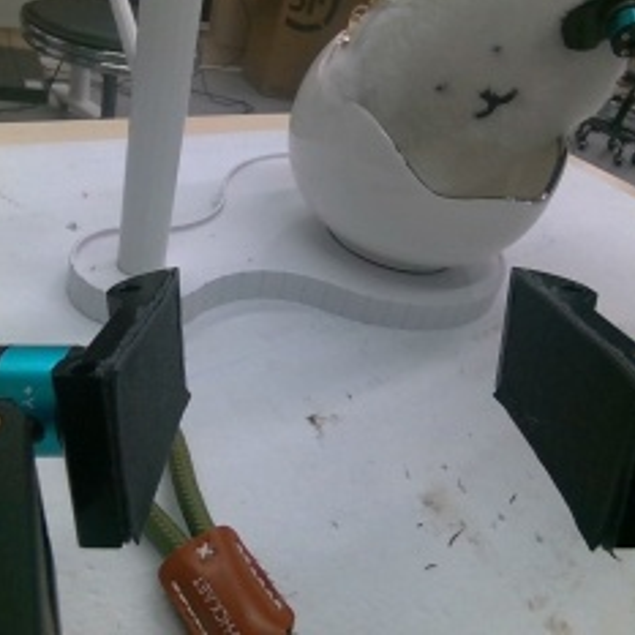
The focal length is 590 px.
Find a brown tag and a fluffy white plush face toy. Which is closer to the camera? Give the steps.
Brown tag: at (224, 598), depth ≈ 15.0 cm
Fluffy white plush face toy: at (453, 64), depth ≈ 24.9 cm
Depths: 15.0 < 24.9
Closer to the camera: brown tag
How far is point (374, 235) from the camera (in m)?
0.278
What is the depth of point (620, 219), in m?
0.508
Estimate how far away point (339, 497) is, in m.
0.200
